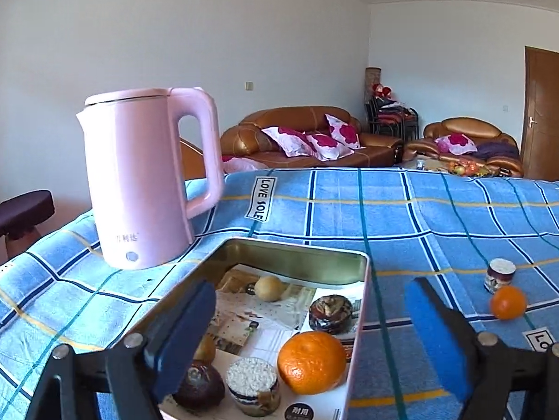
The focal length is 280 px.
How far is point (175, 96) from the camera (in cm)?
29.4
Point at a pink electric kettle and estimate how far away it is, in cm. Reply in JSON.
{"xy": [143, 176], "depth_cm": 28.6}
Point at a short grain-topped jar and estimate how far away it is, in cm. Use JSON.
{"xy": [252, 385], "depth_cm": 14.3}
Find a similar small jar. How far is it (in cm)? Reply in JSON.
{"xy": [500, 274], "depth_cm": 24.4}
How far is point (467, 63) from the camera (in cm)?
335.1
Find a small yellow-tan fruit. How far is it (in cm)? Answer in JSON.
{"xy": [268, 287], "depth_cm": 25.3}
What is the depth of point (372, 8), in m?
3.89
